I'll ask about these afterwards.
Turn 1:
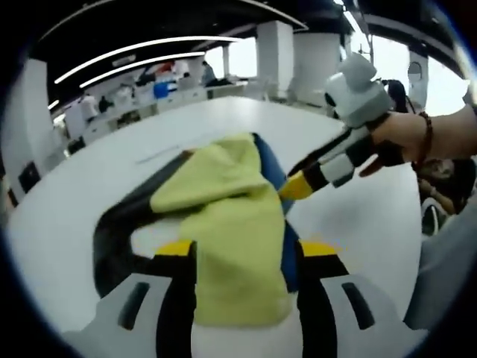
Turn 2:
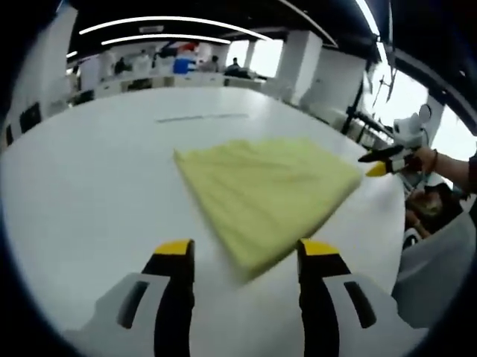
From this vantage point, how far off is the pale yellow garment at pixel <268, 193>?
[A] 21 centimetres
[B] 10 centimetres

A

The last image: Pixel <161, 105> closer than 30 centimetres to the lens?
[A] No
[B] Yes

A

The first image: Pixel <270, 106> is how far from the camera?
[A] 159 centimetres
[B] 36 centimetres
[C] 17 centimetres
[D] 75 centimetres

D

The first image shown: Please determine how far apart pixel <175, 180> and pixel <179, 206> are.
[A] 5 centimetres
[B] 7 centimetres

A

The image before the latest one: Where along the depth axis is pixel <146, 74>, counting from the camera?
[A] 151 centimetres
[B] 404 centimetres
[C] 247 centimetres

B

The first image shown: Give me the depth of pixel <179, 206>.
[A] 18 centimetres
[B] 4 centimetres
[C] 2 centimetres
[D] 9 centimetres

A

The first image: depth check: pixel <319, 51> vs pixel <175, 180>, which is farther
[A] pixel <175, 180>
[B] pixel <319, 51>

B

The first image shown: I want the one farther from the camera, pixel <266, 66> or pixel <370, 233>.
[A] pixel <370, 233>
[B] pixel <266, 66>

B

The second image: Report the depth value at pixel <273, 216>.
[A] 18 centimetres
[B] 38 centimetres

A

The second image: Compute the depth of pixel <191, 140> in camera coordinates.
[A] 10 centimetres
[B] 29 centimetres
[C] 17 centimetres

B

